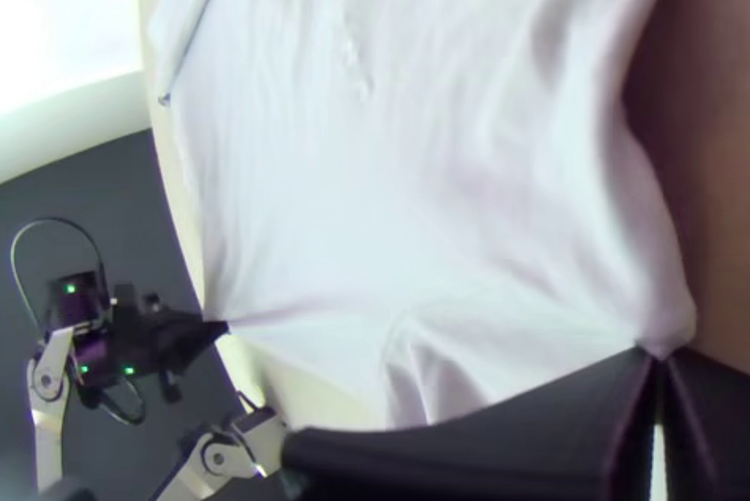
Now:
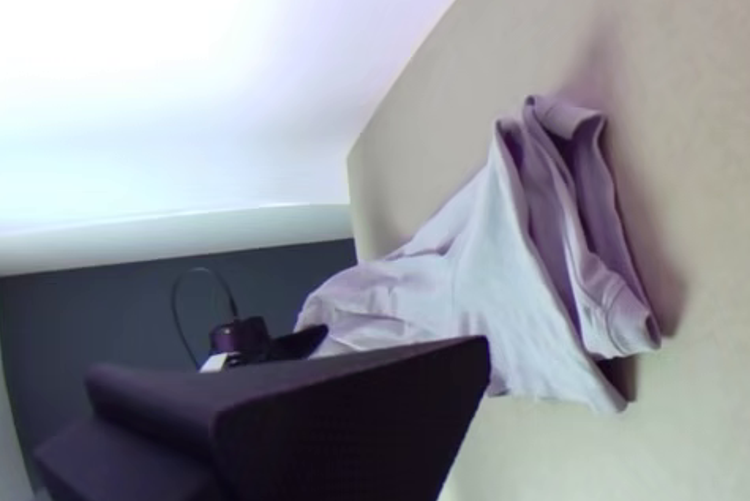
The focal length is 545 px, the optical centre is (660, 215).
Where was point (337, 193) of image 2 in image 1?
[134, 52]
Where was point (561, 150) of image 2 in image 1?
out of view
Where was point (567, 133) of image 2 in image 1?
out of view
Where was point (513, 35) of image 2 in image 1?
out of view
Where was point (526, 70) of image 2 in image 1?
out of view
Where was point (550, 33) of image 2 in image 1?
out of view
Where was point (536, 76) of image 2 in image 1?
out of view
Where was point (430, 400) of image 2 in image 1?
on the gripper
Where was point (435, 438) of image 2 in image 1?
on the gripper
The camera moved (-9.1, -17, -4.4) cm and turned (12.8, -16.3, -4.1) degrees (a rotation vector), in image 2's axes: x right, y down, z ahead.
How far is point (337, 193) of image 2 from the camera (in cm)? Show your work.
Match in image 1: (134, 52)
Lens distortion: too large to triangulate
Depth: about 100.6 cm
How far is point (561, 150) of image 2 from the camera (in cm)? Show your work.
Match in image 1: out of view, so can't triangulate
Depth: about 32.1 cm
